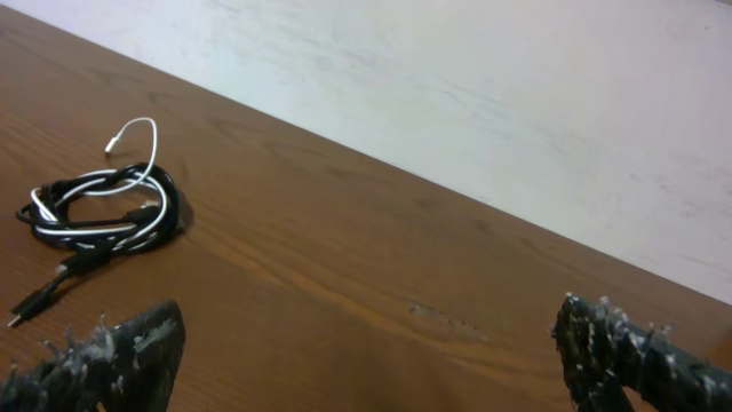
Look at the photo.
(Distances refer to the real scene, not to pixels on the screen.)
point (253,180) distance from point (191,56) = 318 millimeters.
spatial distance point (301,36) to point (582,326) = 572 millimeters.
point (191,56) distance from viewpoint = 620 millimeters.
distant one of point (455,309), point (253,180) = Point (253,180).
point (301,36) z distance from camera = 560 millimeters.
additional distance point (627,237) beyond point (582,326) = 492 millimeters.
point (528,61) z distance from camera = 502 millimeters.
